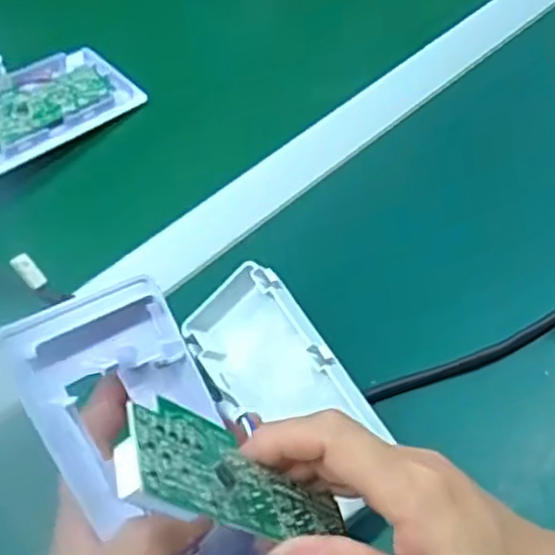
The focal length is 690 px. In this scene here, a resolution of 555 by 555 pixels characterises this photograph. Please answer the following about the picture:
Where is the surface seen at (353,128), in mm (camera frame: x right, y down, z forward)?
(59, -103, 536)

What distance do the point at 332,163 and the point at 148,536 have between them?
34.4cm

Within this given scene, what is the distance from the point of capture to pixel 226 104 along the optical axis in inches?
42.69

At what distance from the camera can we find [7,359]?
0.230 meters

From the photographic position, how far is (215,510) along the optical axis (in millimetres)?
191

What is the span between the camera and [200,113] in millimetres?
1088

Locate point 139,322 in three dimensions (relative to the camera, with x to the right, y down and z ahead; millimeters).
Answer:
(-49, 19, 264)

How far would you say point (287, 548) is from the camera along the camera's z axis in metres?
0.203

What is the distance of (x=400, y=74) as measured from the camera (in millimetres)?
576

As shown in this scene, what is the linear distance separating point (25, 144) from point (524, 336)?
1.156ft

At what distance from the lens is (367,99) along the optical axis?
562mm

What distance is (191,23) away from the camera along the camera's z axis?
1.063 metres

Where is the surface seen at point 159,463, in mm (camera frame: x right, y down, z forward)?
(-31, 51, 185)

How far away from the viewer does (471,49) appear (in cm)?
58.7
